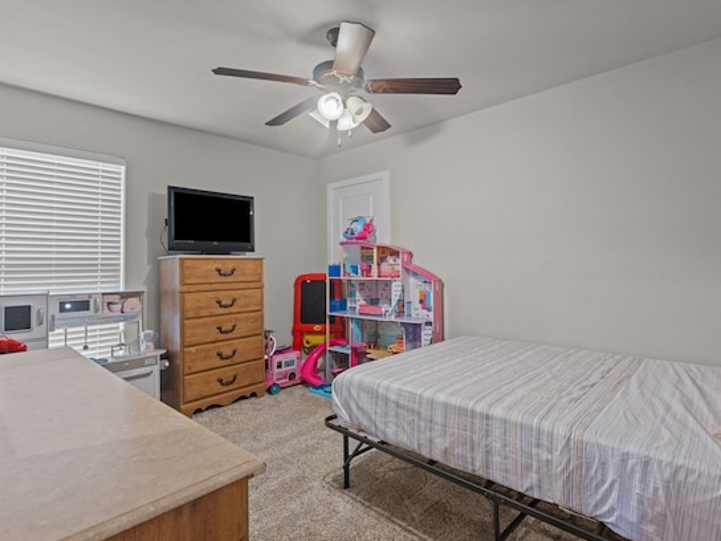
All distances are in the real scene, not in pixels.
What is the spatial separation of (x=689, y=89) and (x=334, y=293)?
3275 millimetres

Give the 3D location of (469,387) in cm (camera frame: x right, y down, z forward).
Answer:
(54, 58, 193)

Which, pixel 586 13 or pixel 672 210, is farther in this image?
pixel 672 210

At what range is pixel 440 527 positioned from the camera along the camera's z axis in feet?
6.35

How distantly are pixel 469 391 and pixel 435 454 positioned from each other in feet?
1.07

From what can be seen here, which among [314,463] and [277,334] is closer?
[314,463]

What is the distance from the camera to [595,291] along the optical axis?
9.20 feet

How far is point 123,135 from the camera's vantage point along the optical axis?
3382mm

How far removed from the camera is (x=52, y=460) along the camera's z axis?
2.46ft

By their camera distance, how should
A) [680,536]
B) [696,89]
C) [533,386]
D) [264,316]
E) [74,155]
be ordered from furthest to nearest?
[264,316], [74,155], [696,89], [533,386], [680,536]

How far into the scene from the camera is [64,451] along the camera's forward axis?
785 mm

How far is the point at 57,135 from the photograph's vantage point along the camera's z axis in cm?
306

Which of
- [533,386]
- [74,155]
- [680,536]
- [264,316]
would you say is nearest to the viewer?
[680,536]

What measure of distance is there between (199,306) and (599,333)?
10.2 ft

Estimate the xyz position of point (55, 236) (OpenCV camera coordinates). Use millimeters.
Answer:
(-2368, -262, 3090)

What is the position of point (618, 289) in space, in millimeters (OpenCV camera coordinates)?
(1782, 133, 2706)

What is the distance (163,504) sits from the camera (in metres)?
0.62

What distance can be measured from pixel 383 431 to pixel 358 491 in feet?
1.66

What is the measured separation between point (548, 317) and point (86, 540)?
3.08 meters

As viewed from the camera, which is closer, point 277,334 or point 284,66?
point 284,66

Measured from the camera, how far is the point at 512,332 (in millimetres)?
3223

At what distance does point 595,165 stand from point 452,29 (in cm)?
143

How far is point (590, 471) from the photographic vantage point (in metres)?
1.40
